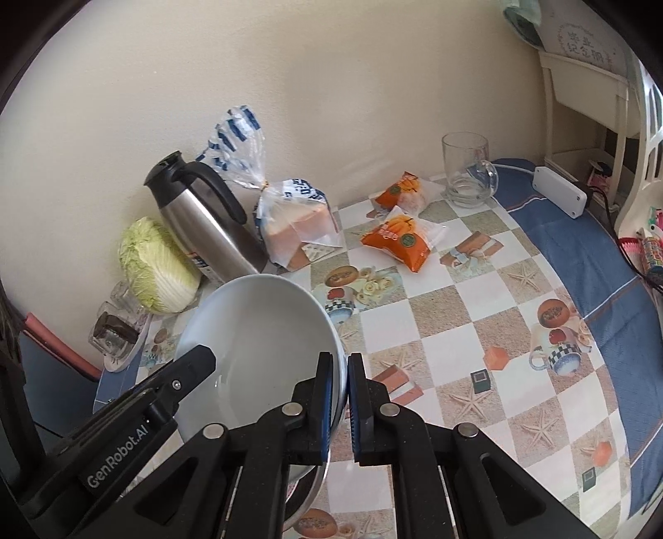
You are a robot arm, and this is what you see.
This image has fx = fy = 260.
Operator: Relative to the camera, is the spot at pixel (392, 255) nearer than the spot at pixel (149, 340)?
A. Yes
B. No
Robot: A.
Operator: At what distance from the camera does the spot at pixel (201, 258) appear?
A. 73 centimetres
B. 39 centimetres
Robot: B.
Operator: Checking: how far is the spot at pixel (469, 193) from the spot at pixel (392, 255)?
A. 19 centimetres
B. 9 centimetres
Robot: A.
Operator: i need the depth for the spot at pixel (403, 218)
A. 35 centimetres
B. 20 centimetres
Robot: A.
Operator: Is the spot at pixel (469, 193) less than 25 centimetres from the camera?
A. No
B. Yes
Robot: A.
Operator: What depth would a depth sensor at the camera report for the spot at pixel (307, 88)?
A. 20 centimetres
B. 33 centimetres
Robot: B.
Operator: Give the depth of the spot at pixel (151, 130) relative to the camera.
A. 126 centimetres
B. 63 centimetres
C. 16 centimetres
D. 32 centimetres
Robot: D.
